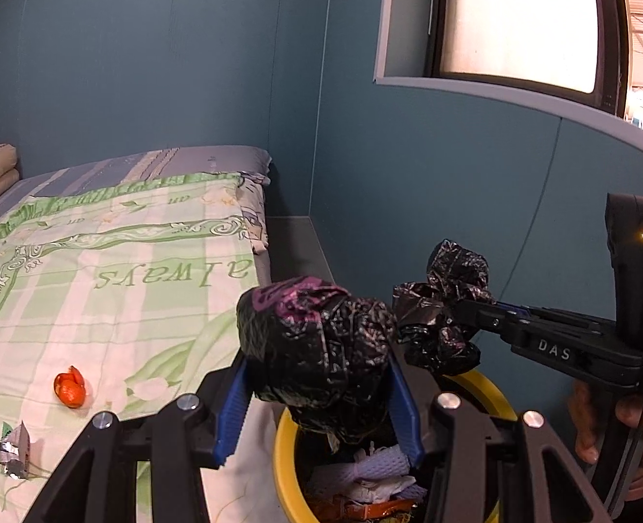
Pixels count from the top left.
Prompt: How far away from the viewer does the spot at <186, 312> sit? Roughly is fine.
Response: ~454 mm.

Prompt: How far away from the viewer does the spot at <358, 113> sit? Roughly is fine.
Response: ~968 mm.

Prompt: How far away from the viewer does the yellow bin at <287, 470> sit? Roughly is fine.
Response: ~213 mm.

Prompt: How far away from the viewer does the black bag wad at <317, 358> sit? Roughly is fine.
Response: ~91 mm.

Prompt: How far away from the viewer does the spot at <214, 92> sit? Roughly is fine.
Response: ~1379 mm.

Prompt: How far away from the viewer does the spot at <224, 358> sit? Roughly is fine.
Response: ~391 mm.

Prompt: Range to the spot at <384, 243>? Roughly is fine.
Response: ~836 mm.

Prompt: The black bag wad at <317, 358> is how far from the yellow bin at <287, 470>? Roughly is fine.
Response: ~197 mm.

